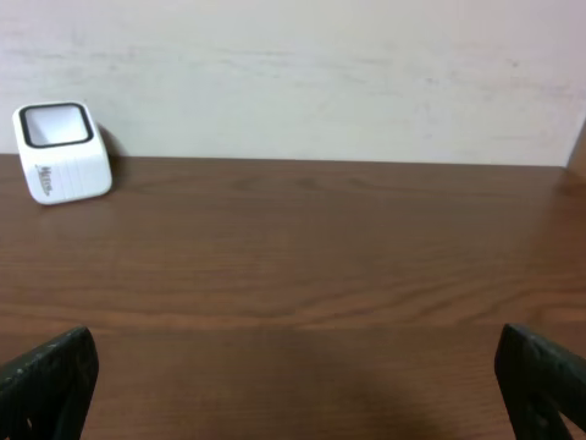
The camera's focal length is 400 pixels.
**Question:** How much lateral travel brings the tool tip in line with the white barcode scanner?
**Answer:** Left 25.9 centimetres

**Question:** If the hand keeps moving straight where it points, how far until the fingertips are level with the white barcode scanner?
**Answer:** About 35.9 centimetres

